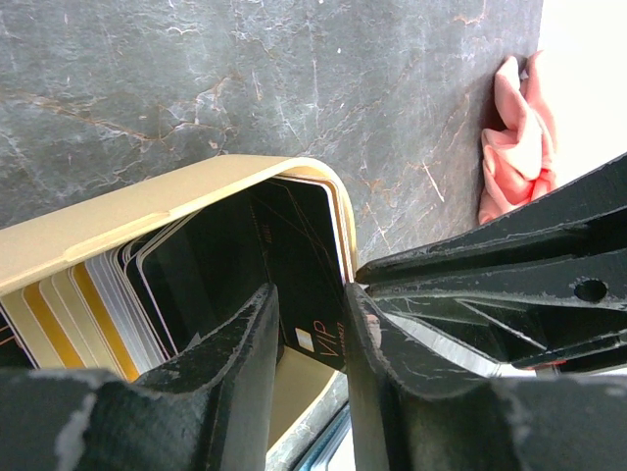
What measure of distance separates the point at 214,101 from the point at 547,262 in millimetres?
135

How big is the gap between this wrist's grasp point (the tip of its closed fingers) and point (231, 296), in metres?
0.049

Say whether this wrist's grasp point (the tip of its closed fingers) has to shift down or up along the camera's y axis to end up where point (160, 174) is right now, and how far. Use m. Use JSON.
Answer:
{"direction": "up", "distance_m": 0.041}

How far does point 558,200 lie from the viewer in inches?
6.07

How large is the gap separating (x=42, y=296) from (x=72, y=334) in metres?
0.016

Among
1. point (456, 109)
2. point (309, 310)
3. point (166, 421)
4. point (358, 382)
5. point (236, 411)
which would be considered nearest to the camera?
point (166, 421)

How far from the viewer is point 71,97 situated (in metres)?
0.121

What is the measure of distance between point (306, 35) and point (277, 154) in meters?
0.057

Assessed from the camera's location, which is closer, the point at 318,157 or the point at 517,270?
the point at 517,270

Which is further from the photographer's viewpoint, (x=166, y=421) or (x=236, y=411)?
(x=236, y=411)

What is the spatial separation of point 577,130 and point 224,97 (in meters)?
0.635

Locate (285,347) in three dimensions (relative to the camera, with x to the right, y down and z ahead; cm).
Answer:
(-1.3, 5.1, 19.3)

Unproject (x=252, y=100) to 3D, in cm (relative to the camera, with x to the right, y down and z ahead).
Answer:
(-2.6, -5.6, 17.7)

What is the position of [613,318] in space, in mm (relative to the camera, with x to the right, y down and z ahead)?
(110, 30, 153)

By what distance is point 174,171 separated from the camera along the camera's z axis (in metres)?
0.140

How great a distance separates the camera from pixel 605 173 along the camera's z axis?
149mm

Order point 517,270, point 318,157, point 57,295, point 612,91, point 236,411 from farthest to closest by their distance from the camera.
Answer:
point 612,91, point 318,157, point 517,270, point 57,295, point 236,411

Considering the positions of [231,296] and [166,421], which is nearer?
[166,421]

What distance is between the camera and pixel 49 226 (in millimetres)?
103

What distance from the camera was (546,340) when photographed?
0.172m

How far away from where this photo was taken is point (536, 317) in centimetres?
17.4

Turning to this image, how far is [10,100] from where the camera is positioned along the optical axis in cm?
10.9

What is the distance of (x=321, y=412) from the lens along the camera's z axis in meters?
0.268

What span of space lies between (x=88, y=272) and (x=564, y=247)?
165 mm

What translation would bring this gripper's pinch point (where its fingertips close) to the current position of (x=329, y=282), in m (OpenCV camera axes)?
(0.008, -0.002, 0.006)

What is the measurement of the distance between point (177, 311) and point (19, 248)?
0.255 feet

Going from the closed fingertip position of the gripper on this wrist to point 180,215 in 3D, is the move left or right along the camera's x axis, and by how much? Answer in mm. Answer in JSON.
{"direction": "left", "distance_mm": 31}
